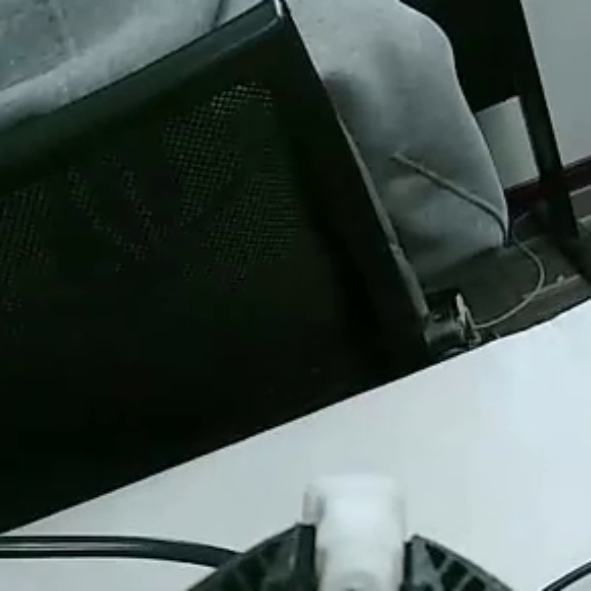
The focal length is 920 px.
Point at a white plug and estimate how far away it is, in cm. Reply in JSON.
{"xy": [358, 518], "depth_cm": 12.5}
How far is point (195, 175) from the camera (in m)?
0.535
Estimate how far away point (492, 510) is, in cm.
38.0
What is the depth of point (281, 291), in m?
0.609
